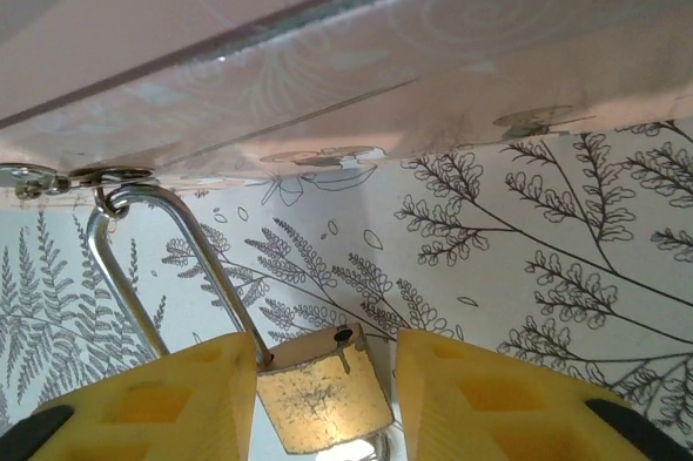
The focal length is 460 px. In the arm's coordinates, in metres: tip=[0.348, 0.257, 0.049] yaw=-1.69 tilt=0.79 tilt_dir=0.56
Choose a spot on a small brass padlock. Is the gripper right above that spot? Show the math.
Small brass padlock: at (321, 393)
Spot straight below the gripper: (372, 336)
Offset right in the picture ≈ -0.010 m
Offset up in the picture ≈ -0.013 m
Picture right, in the arm's axes = (cos(yaw), sin(yaw)) = (cos(-1.69), sin(-1.69)) = (-0.119, -0.993)
Picture up, in the arm's axes = (-sin(yaw), cos(yaw)) = (0.993, -0.119)
Move = offset right · picture right + offset up · picture up = -0.010 · (-0.119, -0.993) + (-0.013) · (0.993, -0.119) = (-0.012, 0.011) m
New position = tip + move = (0.348, 0.257) + (-0.012, 0.011) = (0.336, 0.268) m
Distance to move = √((-0.012)² + 0.011²) = 0.016 m
Lined up (within 0.02 m)? 0.016 < 0.02, so yes
